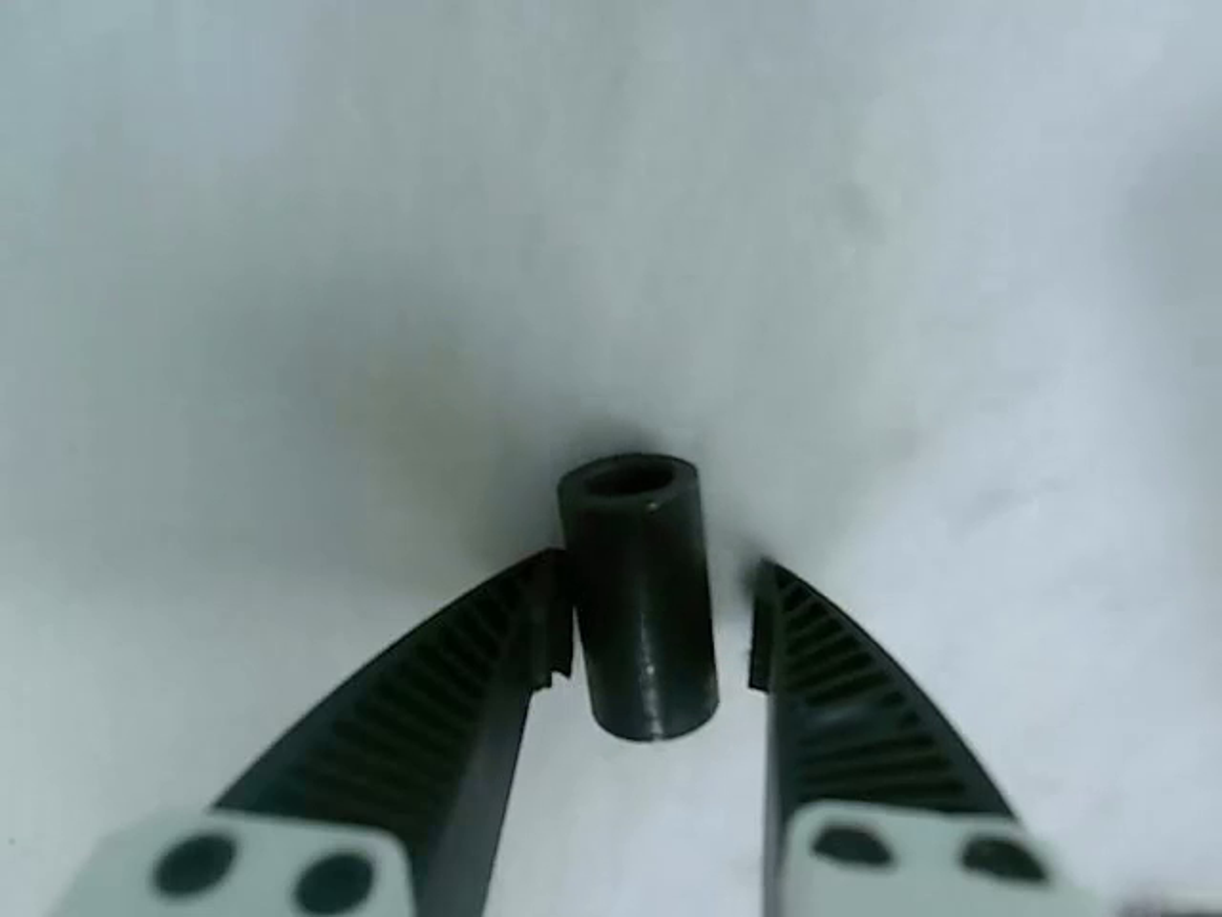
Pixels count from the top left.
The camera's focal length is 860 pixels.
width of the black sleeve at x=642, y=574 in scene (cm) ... 2
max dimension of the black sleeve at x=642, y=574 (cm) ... 4
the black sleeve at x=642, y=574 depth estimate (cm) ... 12
